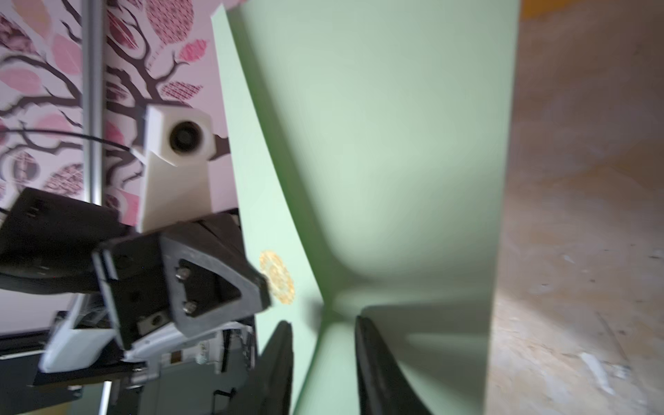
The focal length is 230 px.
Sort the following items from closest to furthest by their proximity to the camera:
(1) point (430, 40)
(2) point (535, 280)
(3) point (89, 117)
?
(1) point (430, 40) → (2) point (535, 280) → (3) point (89, 117)

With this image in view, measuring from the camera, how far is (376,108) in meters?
0.06

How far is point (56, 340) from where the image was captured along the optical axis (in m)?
0.29

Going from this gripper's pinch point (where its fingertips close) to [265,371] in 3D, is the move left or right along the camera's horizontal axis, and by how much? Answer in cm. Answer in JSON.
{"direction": "left", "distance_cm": 1.8}

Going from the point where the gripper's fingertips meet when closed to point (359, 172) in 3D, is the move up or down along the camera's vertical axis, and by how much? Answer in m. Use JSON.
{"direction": "up", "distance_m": 0.058}

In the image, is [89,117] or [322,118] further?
[89,117]

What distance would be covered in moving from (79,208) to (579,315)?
370 mm

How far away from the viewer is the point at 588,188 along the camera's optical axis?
164mm

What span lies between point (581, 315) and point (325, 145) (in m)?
0.22

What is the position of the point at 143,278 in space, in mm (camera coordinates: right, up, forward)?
(-114, -47, 147)

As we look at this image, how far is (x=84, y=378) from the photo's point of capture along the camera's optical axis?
1.143 ft

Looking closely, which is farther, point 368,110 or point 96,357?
point 96,357

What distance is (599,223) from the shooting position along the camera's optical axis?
0.16 metres

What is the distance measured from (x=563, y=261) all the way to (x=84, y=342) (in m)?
0.53

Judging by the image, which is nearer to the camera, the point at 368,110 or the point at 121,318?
the point at 368,110

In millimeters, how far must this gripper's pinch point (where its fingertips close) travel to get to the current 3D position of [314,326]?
11

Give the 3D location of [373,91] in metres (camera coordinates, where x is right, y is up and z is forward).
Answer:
(0.013, 0.027, 0.063)

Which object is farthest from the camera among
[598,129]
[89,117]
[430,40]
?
[89,117]

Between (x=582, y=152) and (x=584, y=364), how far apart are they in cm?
13.7

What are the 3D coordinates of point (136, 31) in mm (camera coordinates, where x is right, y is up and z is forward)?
(-408, 340, 505)

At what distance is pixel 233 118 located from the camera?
100 millimetres

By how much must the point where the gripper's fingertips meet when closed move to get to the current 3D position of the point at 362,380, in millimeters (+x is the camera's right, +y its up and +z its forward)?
(12, -5, -18)

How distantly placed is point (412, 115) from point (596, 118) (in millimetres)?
202

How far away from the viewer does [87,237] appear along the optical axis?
175 mm

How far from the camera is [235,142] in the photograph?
0.10m

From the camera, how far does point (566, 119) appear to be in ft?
0.58

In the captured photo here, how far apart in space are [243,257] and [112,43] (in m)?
0.64
